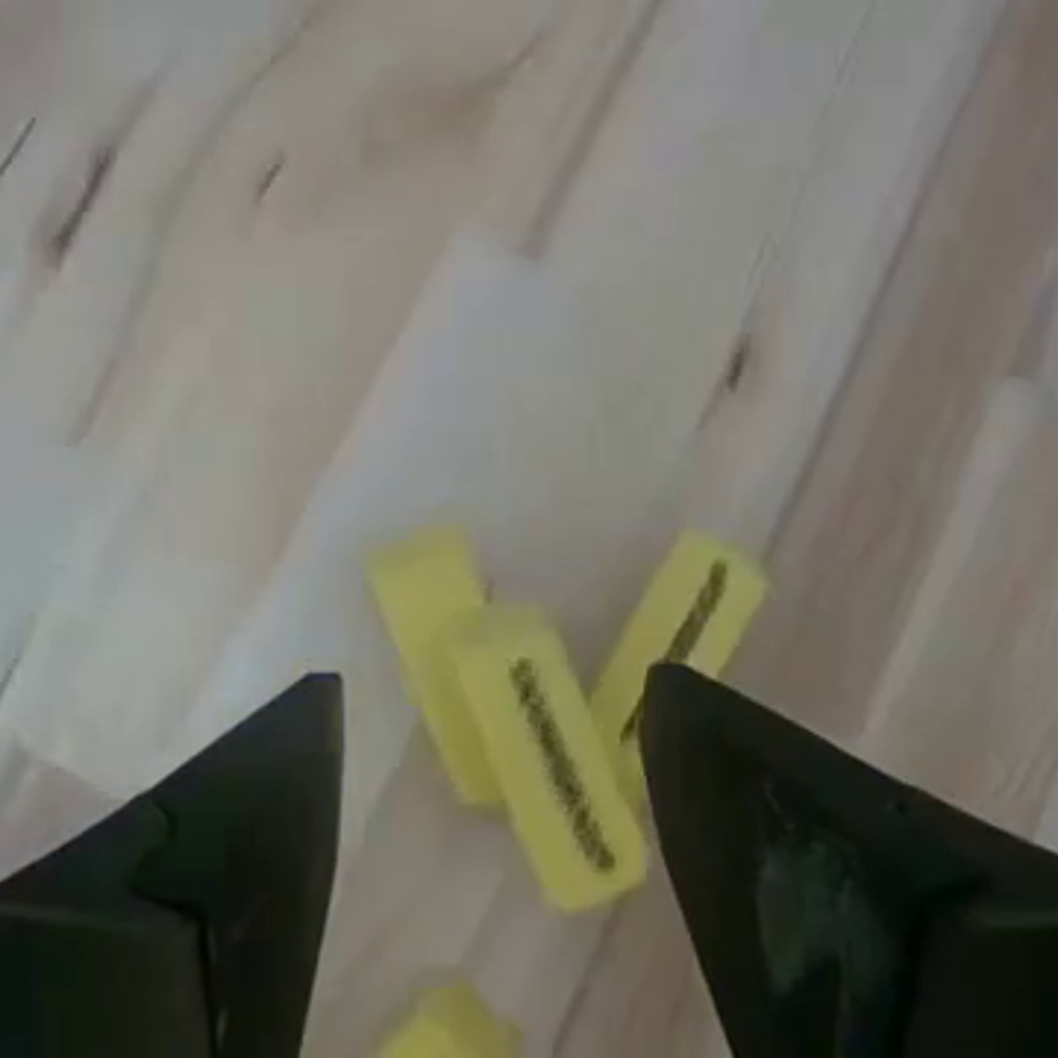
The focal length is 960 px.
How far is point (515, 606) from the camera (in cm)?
19.6
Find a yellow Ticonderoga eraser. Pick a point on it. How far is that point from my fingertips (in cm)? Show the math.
Where the fingertips would meet: at (506, 704), depth ≈ 11.0 cm
Yellow Ticonderoga eraser: at (571, 818), depth ≈ 18.2 cm
Forward = object depth − fingertip depth = 18.2 − 11.0 = 7.2 cm
Right of the fingertips ≈ 1.9 cm
Down from the fingertips ≈ 3.4 cm
Straight-line distance = √(forward² + right² + down²) = √(7.2² + 1.9² + 3.4²) = 8.2 cm
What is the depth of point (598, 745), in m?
0.185
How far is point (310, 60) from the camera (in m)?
0.231
